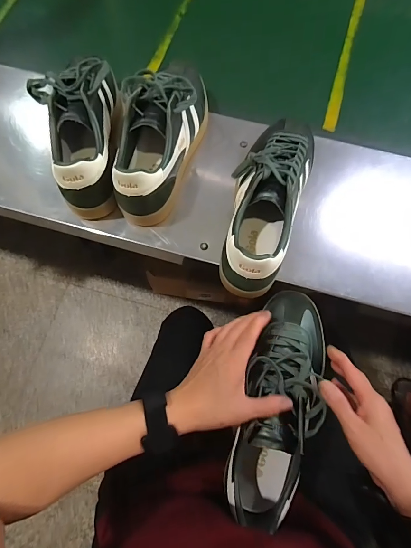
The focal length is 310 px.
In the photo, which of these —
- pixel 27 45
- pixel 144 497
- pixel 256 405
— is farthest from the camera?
pixel 27 45

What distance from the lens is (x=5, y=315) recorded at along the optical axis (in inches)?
45.98

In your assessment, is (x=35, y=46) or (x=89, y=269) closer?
(x=35, y=46)

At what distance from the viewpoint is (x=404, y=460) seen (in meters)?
0.302

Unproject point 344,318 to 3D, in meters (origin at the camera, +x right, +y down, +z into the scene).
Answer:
(0.502, 0.162, 1.128)

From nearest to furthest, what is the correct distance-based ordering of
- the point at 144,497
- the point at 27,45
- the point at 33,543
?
the point at 144,497 < the point at 27,45 < the point at 33,543

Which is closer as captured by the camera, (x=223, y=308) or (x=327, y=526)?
(x=327, y=526)

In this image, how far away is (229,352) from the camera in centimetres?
35.0

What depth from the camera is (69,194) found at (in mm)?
421

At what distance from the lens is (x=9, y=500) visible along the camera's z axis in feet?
0.855

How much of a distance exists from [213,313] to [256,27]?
2.723ft

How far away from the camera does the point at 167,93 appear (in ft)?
1.453

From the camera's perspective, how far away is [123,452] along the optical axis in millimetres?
300

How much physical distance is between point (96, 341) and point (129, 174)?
0.895 meters

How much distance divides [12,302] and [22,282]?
0.267 ft

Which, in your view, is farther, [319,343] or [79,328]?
[79,328]

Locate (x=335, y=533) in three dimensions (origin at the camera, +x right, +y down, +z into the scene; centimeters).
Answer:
(16.2, 32.4, 39.1)

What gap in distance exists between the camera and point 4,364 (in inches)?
43.82

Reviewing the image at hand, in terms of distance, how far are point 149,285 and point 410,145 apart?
877mm

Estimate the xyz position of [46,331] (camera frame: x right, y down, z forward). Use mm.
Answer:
(-587, 213, 1155)

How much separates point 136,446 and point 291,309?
256 mm

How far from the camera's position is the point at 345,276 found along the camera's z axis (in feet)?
1.465

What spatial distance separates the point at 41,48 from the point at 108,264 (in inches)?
27.44
